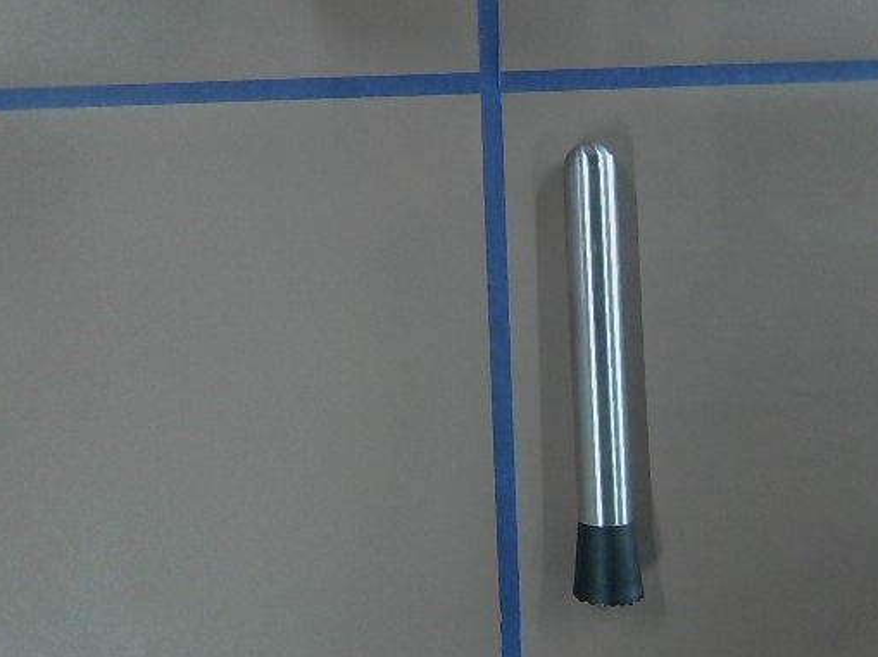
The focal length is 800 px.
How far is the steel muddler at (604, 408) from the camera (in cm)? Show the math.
Real span ≈ 20.8 cm
Edge pixels: (600, 143), (608, 605)
Apparent span = sqrt((608 - 600)^2 + (605 - 143)^2) = 462 px
Depth = focal length * real span / apparent span = 800 * 20.8 / 462 = 36.0 cm
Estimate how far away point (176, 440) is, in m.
0.378
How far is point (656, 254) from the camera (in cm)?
37.9
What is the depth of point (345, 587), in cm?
38.1
